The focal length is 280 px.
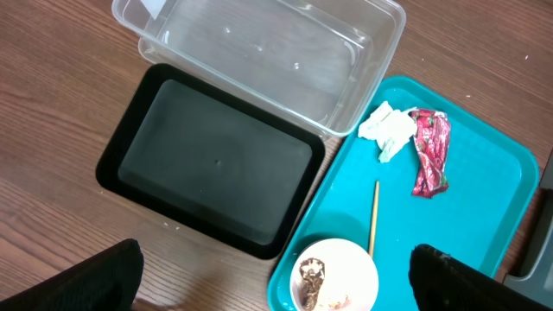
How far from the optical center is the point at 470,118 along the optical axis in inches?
17.31

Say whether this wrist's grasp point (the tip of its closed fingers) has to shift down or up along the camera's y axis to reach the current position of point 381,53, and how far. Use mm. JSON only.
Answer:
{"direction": "up", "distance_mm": 168}

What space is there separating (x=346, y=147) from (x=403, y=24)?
0.18 m

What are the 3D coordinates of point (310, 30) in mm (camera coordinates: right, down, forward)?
(52, -197, 437)

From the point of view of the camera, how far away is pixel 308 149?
0.43 metres

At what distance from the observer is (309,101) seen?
0.43 metres

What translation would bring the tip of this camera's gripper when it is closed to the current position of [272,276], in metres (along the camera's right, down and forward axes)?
(-0.006, 0.140, 0.310)

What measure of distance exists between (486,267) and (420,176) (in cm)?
17.8

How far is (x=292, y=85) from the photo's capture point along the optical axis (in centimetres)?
43.1

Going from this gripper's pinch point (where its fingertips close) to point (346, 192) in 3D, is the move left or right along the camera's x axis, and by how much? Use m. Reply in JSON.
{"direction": "right", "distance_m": 0.106}

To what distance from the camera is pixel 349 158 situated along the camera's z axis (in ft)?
1.42

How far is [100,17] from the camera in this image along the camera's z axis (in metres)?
0.41

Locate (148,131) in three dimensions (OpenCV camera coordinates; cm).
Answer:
(-18.8, -3.6, 40.7)

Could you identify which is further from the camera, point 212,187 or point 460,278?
point 212,187

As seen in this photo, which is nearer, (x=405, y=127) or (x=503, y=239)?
(x=405, y=127)

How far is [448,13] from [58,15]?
60.9 cm

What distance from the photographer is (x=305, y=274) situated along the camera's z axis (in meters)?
0.40

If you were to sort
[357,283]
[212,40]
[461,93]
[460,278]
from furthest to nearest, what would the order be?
1. [461,93]
2. [212,40]
3. [357,283]
4. [460,278]

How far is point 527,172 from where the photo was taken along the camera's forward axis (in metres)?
0.45

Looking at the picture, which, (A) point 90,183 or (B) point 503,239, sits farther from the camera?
(B) point 503,239

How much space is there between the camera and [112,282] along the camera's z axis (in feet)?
0.26

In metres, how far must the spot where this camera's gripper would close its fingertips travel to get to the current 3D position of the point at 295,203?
0.33

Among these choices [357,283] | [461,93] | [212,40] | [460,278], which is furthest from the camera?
[461,93]

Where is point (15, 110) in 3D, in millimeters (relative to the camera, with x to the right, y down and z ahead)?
(-372, -66, 395)

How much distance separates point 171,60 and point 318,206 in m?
0.30

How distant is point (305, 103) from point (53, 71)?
1.220 ft

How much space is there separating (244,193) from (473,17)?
0.48m
